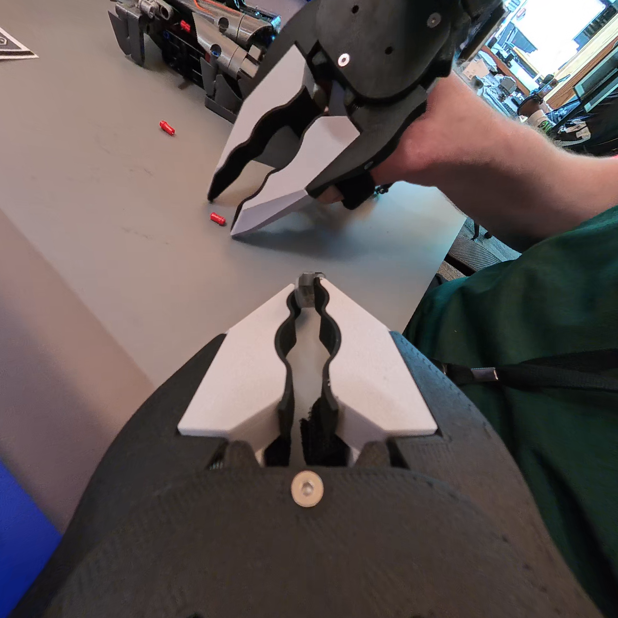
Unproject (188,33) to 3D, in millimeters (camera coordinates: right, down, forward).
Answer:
(-101, -232, 219)

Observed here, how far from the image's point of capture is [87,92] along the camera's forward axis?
0.611 ft

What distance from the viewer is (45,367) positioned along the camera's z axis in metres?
0.11

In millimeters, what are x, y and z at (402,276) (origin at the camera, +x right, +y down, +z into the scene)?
(94, -32, 259)

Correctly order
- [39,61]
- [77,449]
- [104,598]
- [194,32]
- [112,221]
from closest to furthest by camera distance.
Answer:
[104,598], [77,449], [112,221], [39,61], [194,32]

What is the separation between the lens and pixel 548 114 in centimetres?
153.8

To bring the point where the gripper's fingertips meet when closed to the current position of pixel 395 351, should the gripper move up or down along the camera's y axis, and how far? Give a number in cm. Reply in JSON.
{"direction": "down", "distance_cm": 3.0}

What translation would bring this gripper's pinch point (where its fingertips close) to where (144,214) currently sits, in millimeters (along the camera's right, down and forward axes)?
(-105, -45, 14)

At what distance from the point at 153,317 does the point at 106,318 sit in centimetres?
2.1

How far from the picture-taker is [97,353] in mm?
124

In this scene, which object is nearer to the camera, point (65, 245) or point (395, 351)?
point (395, 351)

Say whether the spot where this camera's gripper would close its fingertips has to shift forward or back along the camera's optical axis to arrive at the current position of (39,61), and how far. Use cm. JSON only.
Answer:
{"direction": "forward", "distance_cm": 2.8}

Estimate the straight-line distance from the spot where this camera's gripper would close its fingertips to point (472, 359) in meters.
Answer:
0.15

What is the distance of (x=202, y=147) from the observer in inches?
8.39

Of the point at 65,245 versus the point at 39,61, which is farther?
the point at 39,61

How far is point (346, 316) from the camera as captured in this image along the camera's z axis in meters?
0.10

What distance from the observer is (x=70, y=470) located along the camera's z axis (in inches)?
4.07

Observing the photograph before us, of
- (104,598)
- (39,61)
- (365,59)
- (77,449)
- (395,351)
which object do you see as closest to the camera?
(104,598)

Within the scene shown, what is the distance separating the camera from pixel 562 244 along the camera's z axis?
0.21 meters

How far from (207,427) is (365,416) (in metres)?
0.04

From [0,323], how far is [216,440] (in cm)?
12.6

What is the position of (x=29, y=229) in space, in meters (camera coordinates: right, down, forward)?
(-0.144, -0.041, 0.133)

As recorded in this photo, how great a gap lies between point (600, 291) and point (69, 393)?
1.011 feet

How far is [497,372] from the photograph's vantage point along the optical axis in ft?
0.59

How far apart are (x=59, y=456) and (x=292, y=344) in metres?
0.10

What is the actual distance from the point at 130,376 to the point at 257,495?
10.9 centimetres

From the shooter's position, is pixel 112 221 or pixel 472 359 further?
pixel 472 359
